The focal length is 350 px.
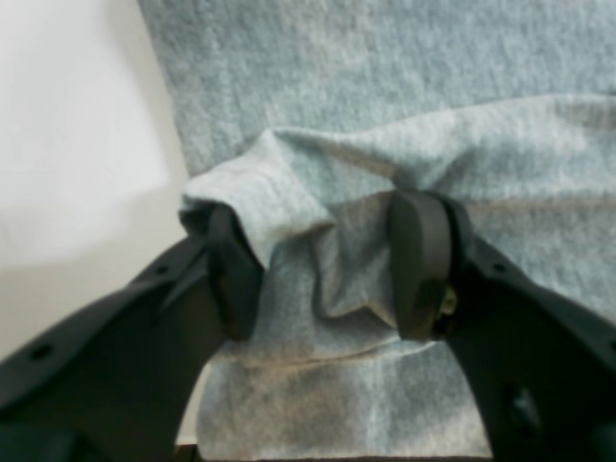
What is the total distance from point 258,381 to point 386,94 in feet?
0.342

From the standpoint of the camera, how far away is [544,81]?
0.104m

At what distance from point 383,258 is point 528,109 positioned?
6.5 cm

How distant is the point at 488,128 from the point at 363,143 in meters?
0.039

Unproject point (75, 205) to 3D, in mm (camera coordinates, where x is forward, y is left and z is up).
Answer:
(146, 92, 10)

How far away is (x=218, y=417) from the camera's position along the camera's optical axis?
0.408 ft

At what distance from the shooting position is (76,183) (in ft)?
0.475

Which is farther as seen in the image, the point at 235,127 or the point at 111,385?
the point at 235,127

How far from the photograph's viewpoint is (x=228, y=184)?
102mm

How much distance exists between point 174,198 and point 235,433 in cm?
8.7

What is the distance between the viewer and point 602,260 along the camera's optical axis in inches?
4.16

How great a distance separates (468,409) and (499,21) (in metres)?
0.124

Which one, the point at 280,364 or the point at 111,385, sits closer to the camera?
the point at 111,385

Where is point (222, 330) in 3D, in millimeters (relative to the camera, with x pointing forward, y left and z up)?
(98, 23, -28)

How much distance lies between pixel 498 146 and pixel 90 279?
16.2 cm

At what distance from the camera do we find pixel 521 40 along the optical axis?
10.3cm

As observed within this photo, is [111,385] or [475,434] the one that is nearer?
[111,385]

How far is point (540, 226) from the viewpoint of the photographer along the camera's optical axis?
10.7cm

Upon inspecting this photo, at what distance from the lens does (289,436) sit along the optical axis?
12.1 centimetres

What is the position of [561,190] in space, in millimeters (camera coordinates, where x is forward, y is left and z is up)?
(102, -79, 13)

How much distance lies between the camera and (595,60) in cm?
10.2
